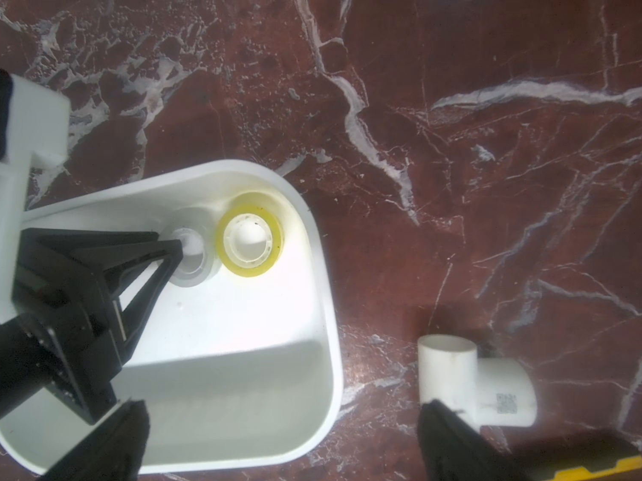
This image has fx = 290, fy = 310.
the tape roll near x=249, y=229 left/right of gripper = left
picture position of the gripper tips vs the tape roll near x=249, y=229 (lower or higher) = lower
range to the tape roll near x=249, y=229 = 21.6 centimeters
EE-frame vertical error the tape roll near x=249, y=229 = 0.5 centimeters up
